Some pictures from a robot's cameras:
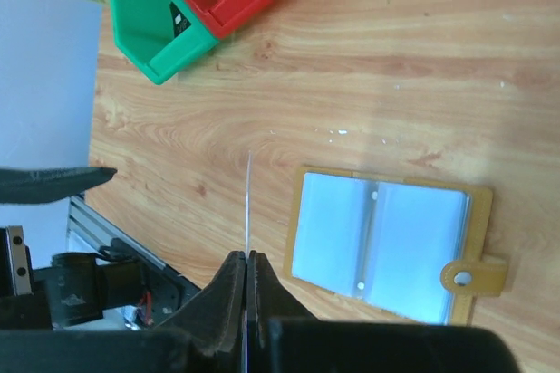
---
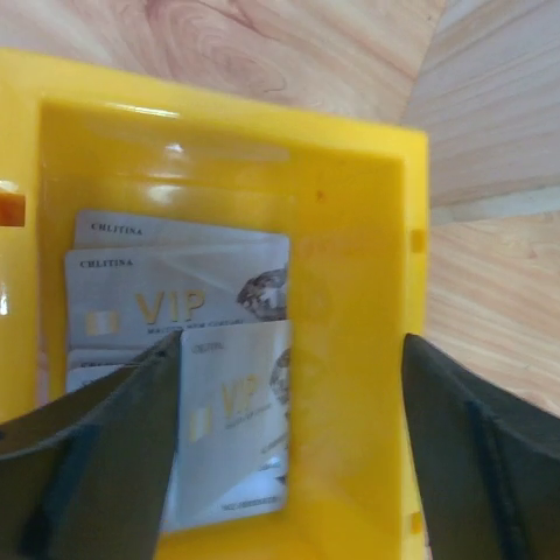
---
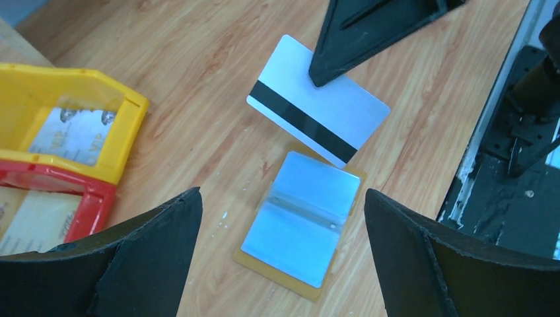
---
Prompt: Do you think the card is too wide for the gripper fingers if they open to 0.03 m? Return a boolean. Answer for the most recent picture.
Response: true

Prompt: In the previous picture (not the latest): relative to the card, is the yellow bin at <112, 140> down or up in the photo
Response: up

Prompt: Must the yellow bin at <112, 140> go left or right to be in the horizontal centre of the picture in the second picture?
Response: right

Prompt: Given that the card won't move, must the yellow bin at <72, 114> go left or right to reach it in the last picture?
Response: right

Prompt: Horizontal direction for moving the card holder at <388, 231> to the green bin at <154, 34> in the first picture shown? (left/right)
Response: left

